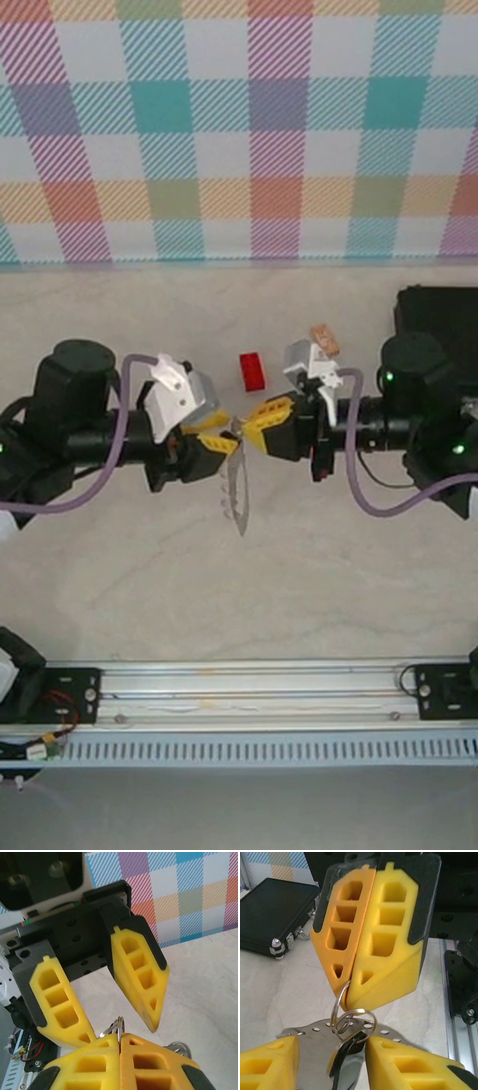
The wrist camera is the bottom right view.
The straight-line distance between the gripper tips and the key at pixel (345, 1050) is 0.9 cm.
